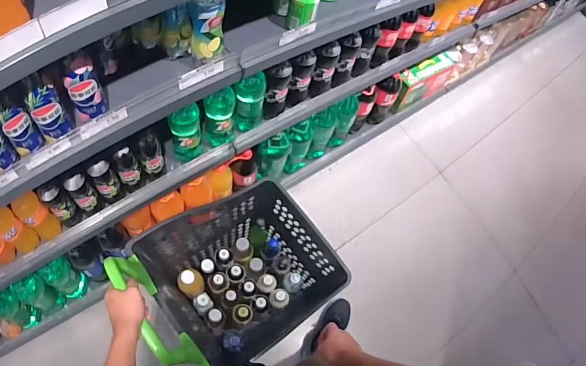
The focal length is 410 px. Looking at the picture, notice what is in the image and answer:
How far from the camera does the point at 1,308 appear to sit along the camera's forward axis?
102.9 cm

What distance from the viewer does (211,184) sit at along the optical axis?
1276 mm

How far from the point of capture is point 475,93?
7.086 ft

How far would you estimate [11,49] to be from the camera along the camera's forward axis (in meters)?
0.454

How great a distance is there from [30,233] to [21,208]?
0.139 m

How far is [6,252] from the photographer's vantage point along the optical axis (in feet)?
2.898

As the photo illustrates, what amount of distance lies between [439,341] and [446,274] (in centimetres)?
28.9

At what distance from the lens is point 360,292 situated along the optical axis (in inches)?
60.83

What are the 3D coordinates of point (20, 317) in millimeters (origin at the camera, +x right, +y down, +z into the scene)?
(-919, 462, 1120)

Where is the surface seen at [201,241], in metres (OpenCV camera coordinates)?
(-0.276, 0.178, 1.221)

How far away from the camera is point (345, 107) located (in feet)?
4.793

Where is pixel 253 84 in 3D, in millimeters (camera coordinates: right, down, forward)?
(-101, -252, 1034)

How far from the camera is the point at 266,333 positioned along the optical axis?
1.325m

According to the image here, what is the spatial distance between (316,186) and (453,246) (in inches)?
26.13

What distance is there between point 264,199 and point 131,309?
659mm

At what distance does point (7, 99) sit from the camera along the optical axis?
1.788ft
